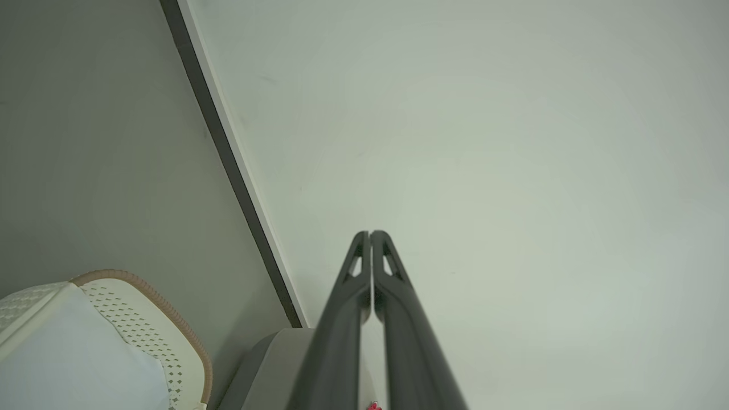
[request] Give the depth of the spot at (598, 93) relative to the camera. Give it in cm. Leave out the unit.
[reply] 58.1
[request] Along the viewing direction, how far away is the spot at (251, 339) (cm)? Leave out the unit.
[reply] 81.4
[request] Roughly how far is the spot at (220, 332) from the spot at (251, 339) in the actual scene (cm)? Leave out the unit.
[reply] 14.3
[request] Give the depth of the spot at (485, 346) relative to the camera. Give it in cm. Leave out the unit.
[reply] 100.5
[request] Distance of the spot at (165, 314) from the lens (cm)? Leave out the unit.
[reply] 39.1
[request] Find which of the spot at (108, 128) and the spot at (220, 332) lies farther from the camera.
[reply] spot at (220, 332)
